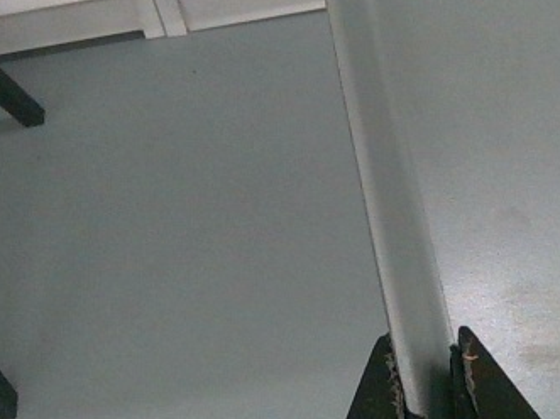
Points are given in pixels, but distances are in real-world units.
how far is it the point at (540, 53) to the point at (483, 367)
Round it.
7 cm

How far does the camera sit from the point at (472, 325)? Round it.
10 cm

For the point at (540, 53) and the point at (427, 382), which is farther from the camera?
The point at (540, 53)

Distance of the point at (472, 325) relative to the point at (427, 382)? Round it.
2 cm

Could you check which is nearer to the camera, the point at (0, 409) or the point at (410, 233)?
The point at (410, 233)

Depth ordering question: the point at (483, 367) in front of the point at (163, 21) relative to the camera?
Yes

